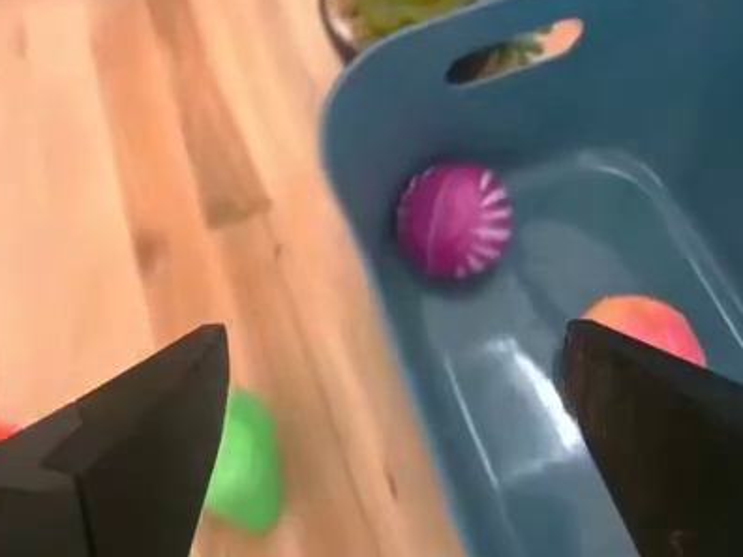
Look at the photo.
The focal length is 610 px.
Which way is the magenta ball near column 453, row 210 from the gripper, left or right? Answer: right
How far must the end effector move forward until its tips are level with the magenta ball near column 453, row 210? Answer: 164 mm
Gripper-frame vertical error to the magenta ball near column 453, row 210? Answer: down 28 mm
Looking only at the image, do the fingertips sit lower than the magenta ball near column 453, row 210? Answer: yes
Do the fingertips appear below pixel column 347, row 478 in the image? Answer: no
